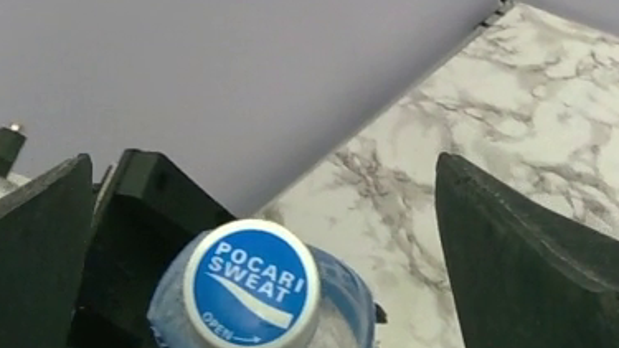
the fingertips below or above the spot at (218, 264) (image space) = Above.
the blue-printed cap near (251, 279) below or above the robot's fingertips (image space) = Below.
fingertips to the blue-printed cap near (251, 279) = 0.9 in.
